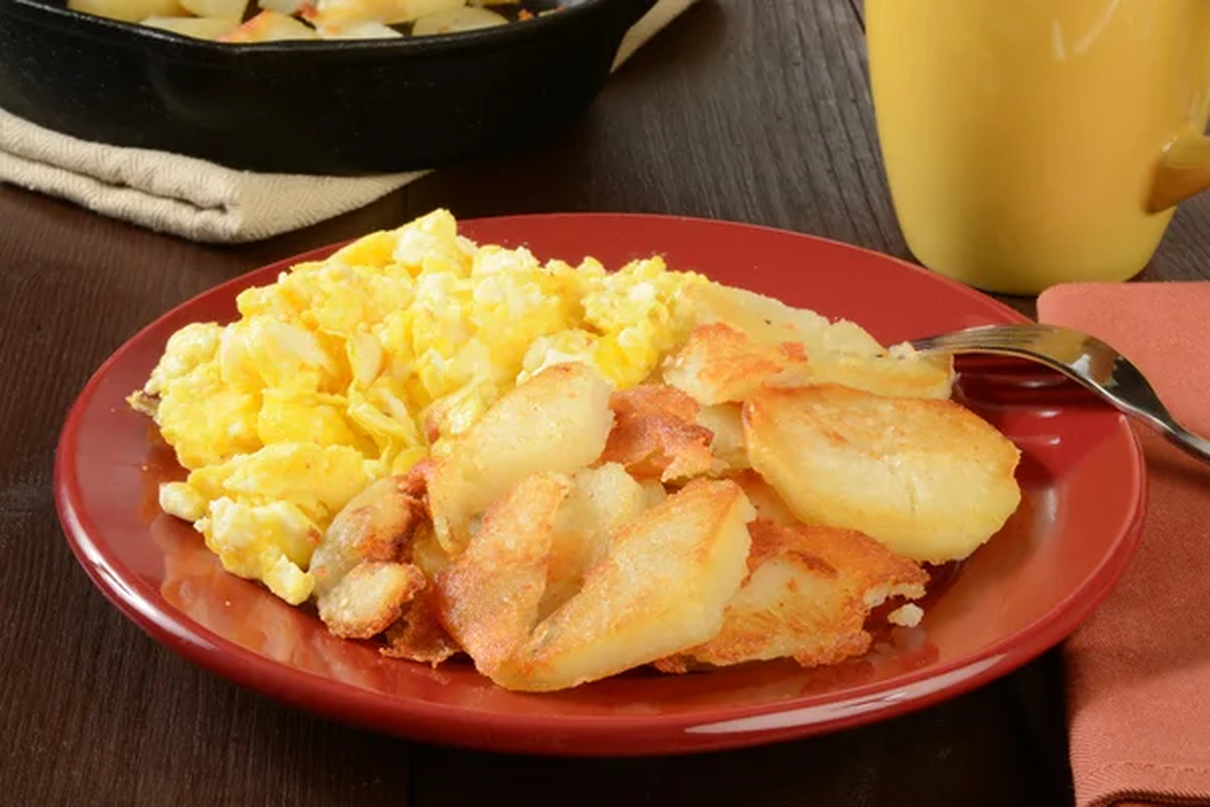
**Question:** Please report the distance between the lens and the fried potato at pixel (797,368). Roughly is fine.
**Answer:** roughly 0.59 m

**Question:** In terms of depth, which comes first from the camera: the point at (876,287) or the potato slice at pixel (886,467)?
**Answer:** the potato slice at pixel (886,467)

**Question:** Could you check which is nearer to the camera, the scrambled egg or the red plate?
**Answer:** the red plate

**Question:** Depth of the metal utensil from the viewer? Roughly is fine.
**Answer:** roughly 0.62 m

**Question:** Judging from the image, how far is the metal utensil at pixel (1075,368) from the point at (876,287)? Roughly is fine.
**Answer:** roughly 0.08 m

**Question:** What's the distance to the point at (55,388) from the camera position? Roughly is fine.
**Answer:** roughly 0.69 m

